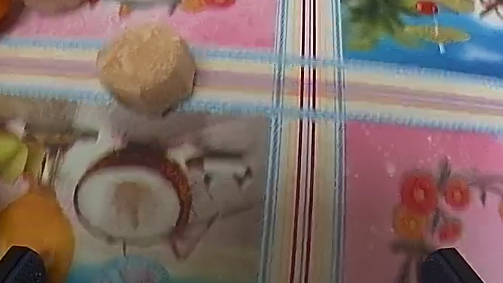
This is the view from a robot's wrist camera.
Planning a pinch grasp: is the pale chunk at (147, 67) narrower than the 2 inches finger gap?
Yes
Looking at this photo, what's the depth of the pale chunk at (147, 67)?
About 0.121 metres
